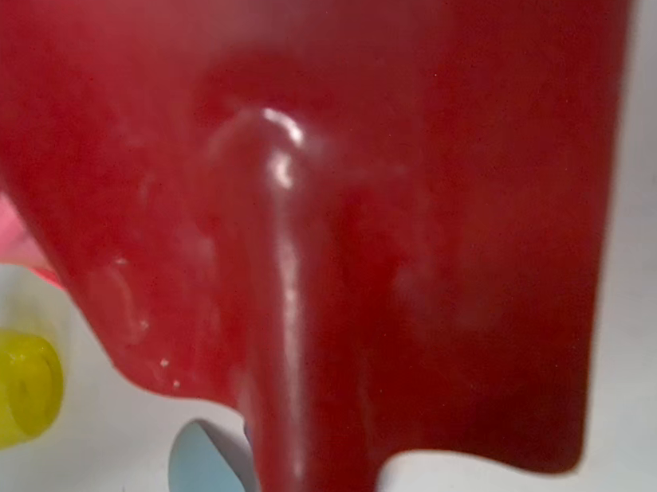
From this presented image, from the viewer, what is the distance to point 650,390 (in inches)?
8.60

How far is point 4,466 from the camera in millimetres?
442

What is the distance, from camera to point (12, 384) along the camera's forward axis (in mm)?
388

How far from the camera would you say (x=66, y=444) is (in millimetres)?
406
